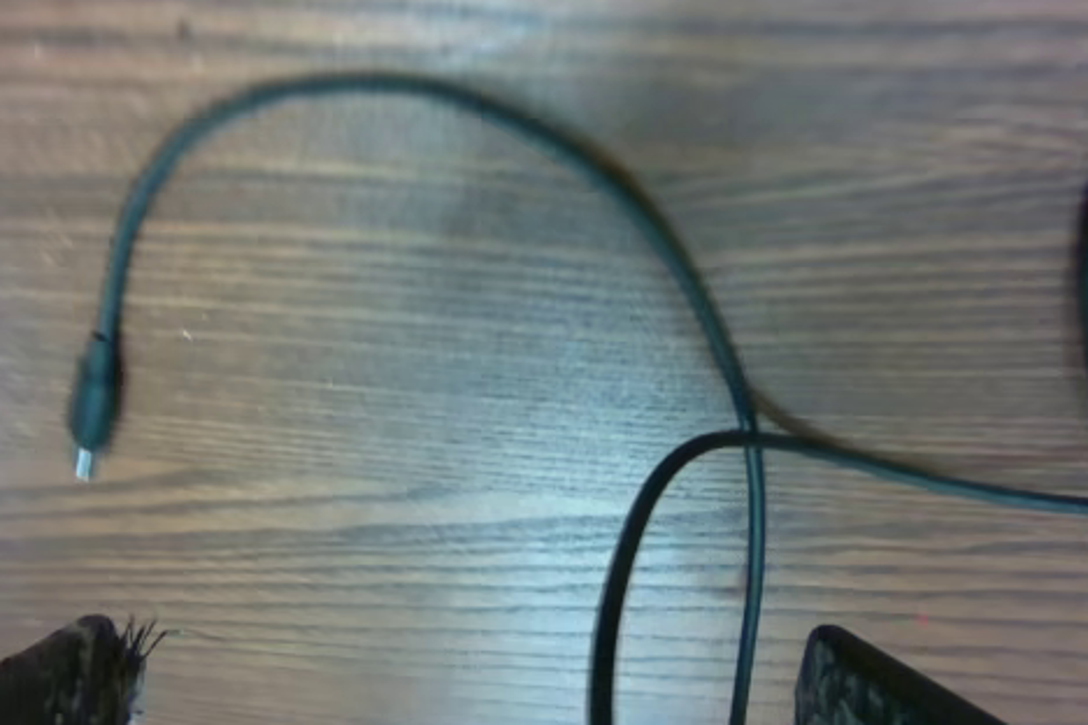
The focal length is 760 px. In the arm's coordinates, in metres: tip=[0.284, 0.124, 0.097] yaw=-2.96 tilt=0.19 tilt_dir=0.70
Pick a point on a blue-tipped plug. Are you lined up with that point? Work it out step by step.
Blue-tipped plug: pixel (96, 389)
Where the gripper would land: (548, 315)
Gap right in the image: about -0.131 m
Gap up in the image: about -0.035 m
Image right, in the arm's axes = (cos(yaw), sin(yaw)) = (cos(-2.96), sin(-2.96)) = (-0.984, -0.181)
Image up, in the arm's axes = (-sin(yaw), cos(yaw)) = (0.181, -0.984)
Move = gap right * image right + gap up * image up = -0.131 * (-0.984, -0.181) + (-0.035) * (0.181, -0.984) = (0.123, 0.058) m
New position = tip + move = (0.284, 0.124) + (0.123, 0.058) = (0.407, 0.182) m
Distance to move = sqrt(0.123^2 + 0.058^2) = 0.136 m
Lined up (within 0.02 m)? 0.136 >= 0.02, so no
